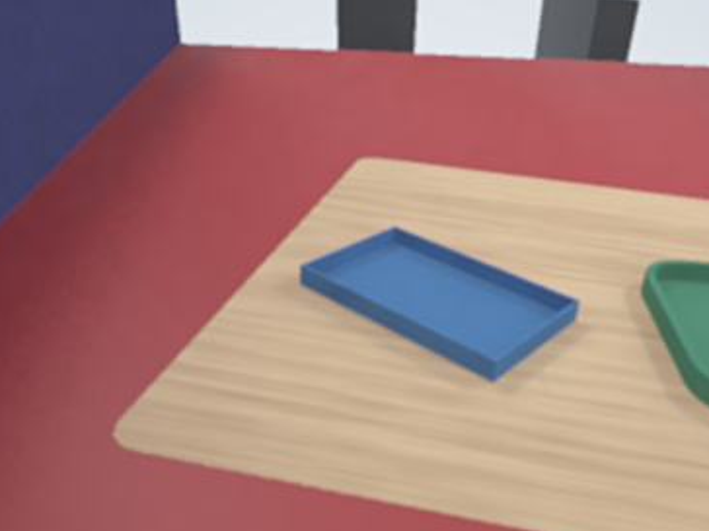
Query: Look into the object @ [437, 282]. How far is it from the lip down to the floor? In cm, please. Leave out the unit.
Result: 1.3
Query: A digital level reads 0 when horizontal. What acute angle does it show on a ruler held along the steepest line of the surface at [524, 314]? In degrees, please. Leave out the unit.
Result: 0
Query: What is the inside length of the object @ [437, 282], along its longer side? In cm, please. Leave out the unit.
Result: 15.3
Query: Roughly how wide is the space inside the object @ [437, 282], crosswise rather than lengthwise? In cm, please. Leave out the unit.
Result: 9.1
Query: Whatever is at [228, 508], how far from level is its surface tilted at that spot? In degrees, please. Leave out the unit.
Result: 0
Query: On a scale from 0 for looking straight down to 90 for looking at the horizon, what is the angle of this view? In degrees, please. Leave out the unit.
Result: 63
